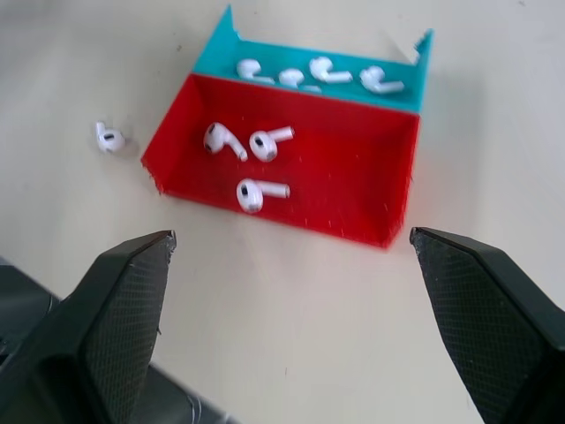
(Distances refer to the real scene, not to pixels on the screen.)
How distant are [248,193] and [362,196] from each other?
7.0 centimetres

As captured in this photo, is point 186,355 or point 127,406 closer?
point 127,406

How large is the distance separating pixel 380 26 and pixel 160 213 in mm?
225

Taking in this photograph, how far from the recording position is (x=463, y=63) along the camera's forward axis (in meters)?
0.254

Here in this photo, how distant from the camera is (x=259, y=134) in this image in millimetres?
229

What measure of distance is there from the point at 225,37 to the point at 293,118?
94 millimetres

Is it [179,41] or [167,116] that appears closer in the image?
[167,116]

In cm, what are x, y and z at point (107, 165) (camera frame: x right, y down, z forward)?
(-12.2, -3.3, 24.7)

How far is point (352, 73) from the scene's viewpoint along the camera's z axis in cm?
26.0

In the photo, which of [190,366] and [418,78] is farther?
[418,78]

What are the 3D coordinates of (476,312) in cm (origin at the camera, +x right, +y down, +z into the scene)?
(4.1, 2.1, 7.2)

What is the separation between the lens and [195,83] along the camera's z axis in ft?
0.781

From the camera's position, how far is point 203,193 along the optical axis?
22.7 cm

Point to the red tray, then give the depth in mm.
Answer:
[371, 199], 213 mm

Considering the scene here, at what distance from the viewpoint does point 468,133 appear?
0.229 metres

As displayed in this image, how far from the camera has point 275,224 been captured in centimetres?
21.6

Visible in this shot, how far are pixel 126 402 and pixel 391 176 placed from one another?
19.1cm

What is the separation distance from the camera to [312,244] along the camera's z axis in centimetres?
20.8
